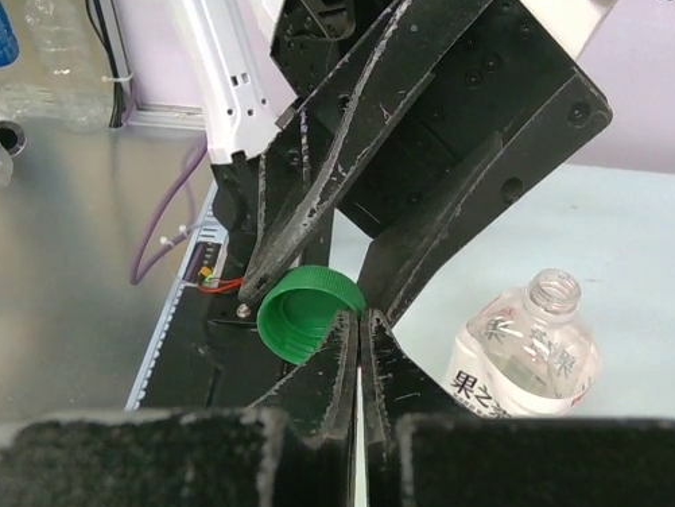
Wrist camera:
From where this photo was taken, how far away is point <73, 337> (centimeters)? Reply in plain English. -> Along the camera's viewing axis, point <73, 337> is 51.8 cm out.
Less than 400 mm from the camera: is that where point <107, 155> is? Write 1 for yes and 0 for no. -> 0
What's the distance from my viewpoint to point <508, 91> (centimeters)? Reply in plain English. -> Point <508, 91> appears at a camera distance of 17.6 cm.
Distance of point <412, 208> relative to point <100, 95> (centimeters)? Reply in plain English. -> The real-world distance between point <100, 95> and point <412, 208> is approximately 71.6 cm.
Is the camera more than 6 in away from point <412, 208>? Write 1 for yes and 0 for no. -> 1
